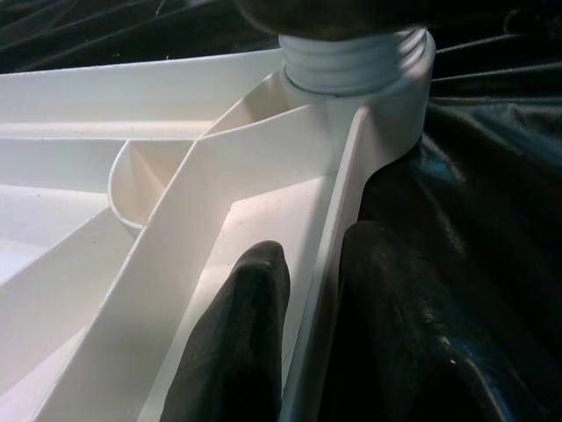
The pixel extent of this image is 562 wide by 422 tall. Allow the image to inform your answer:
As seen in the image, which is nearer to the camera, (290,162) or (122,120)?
(290,162)

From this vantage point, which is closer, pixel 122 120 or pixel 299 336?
pixel 299 336

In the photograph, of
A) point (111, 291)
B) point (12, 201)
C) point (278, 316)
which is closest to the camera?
point (278, 316)

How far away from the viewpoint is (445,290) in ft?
0.22

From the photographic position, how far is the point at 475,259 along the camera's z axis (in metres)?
0.11

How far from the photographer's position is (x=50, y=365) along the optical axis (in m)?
0.13

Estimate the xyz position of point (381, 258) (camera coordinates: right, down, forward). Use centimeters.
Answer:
(2.0, 1.0, 7.5)

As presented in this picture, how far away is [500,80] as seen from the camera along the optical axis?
0.15 metres

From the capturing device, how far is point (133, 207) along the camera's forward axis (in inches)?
5.70

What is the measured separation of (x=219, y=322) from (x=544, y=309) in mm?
90

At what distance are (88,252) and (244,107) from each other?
0.09 m

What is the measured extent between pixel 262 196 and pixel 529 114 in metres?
0.11

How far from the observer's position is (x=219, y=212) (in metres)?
0.15

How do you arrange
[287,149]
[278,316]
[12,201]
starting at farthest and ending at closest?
[12,201] > [287,149] > [278,316]

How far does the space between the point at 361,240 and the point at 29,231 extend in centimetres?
18.8

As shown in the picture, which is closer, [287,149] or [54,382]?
[54,382]

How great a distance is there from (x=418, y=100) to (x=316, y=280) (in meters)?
0.08

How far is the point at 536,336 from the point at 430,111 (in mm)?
95

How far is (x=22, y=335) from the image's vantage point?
0.419ft

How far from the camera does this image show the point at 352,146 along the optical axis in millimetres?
109

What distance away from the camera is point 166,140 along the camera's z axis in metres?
0.15

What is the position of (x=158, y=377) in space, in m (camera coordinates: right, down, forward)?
(-0.042, 0.055, 0.118)

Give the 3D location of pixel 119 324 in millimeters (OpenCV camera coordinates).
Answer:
(-50, 34, 107)
